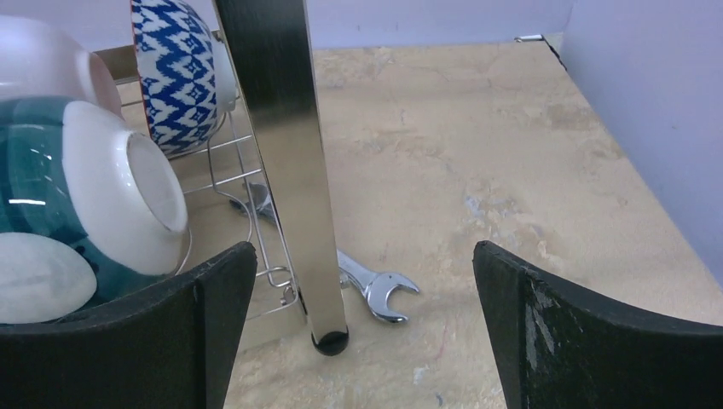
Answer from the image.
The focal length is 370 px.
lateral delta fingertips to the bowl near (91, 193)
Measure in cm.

left by 10.9 centimeters

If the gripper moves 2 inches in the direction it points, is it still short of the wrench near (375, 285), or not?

no

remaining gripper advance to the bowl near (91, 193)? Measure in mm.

roughly 15 millimeters

